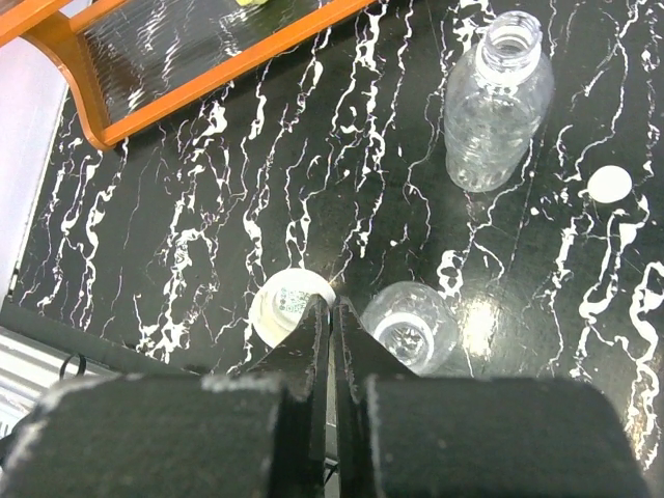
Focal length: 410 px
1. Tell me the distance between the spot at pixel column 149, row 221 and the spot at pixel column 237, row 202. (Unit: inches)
4.7
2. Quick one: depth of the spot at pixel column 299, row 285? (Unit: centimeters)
14.6
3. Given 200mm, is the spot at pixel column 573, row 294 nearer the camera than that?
No
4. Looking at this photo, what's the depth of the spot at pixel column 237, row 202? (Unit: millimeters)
463
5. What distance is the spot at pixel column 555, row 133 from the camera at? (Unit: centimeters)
38.5
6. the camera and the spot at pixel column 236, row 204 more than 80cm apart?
No
